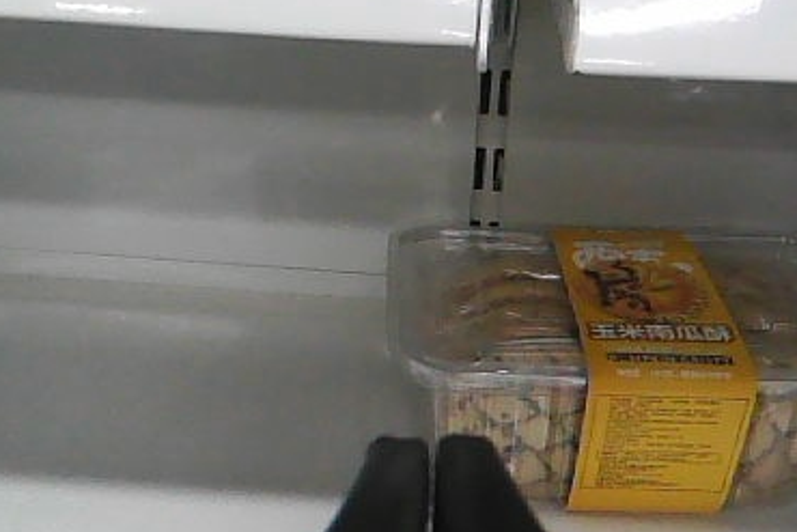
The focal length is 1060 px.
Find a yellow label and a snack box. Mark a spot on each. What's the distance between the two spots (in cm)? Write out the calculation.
Yellow label: at (673, 369), depth ≈ 45.4 cm
Snack box: at (485, 334), depth ≈ 48.8 cm
Gap across the image ≈ 7.9 cm
Depth gap = 48.8 − 45.4 = 3.4 cm
Straight-line distance = √(gap across the image² + depth gap²) = √(7.9² + 3.4²) = 8.6 cm
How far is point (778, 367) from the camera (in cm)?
46.3
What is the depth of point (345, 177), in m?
0.664
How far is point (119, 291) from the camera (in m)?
0.691
